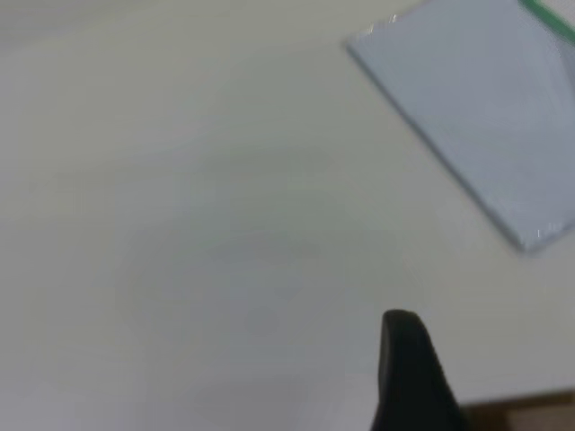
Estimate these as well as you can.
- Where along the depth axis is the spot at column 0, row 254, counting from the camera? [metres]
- 0.529 metres
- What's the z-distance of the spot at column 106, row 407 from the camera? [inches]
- 18.4 inches
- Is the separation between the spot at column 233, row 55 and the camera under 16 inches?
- nope
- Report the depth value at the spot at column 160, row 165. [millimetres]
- 572 millimetres
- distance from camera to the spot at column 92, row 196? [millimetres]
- 556 millimetres
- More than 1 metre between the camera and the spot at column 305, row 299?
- nope
